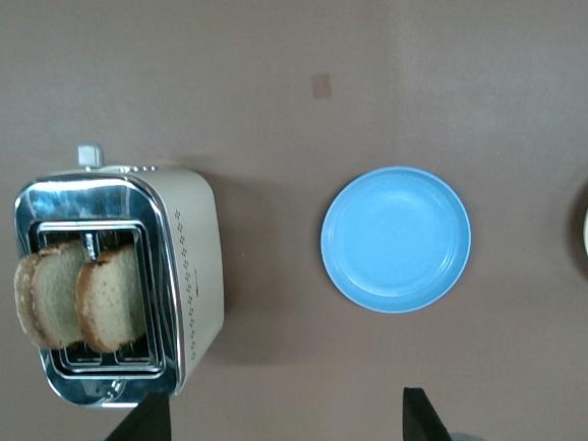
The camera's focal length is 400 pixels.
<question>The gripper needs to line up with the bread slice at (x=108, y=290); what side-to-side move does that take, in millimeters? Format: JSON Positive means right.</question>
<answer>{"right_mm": -183}</answer>
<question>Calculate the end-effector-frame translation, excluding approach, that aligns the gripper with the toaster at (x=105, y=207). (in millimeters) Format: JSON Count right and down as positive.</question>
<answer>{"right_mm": -185, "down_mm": -82}</answer>
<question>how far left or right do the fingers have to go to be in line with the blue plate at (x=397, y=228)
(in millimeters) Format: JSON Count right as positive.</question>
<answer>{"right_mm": 124}</answer>
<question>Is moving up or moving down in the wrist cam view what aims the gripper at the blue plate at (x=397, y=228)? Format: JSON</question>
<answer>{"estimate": "up"}</answer>
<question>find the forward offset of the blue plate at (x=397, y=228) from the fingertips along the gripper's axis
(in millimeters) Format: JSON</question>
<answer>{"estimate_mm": 380}</answer>
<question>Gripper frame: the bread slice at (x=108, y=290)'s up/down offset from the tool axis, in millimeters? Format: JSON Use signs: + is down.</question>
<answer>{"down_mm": -5}</answer>
